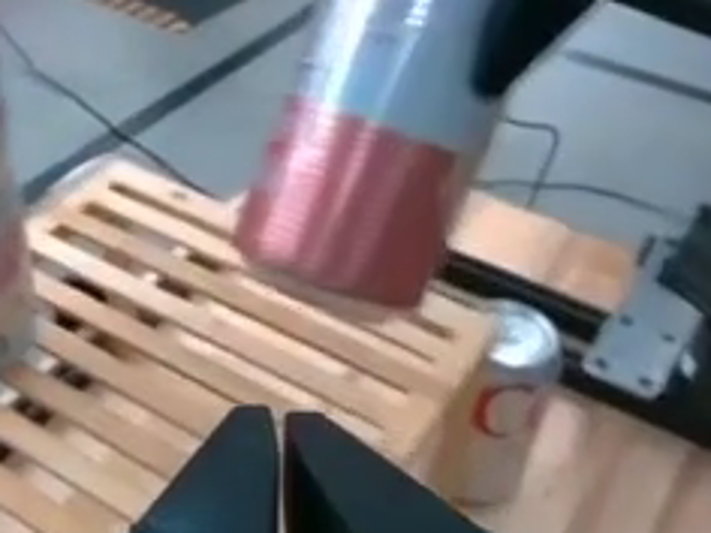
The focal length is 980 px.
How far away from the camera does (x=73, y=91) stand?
2.606 metres

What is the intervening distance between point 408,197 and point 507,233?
57.1cm

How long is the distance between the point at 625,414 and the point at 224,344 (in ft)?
1.121

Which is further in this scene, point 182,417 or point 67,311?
point 67,311

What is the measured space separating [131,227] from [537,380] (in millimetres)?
244

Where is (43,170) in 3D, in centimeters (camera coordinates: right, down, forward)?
(-77.0, -23.9, 232.2)

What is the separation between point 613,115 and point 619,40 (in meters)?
0.451

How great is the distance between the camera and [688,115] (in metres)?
2.829

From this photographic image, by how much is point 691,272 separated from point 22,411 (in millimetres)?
420

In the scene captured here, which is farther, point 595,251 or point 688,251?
point 595,251

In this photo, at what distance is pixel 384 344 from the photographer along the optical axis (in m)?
0.496

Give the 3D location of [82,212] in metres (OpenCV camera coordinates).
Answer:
(-0.159, -0.032, 0.551)

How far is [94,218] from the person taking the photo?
1.816 ft

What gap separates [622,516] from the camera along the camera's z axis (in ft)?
2.103

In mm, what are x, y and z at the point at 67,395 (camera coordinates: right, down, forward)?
(-135, 61, 441)

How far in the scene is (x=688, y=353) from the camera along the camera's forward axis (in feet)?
2.318

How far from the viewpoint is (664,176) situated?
2.580m

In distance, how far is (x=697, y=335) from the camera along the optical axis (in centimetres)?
69.9

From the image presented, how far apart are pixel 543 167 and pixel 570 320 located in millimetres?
1865

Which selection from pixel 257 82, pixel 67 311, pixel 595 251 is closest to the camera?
pixel 67 311

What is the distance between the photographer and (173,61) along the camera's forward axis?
2.785 m

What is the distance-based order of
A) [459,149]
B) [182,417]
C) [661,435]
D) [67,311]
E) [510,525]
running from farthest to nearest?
[661,435] > [510,525] > [67,311] > [182,417] > [459,149]

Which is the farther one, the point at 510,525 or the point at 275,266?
the point at 510,525
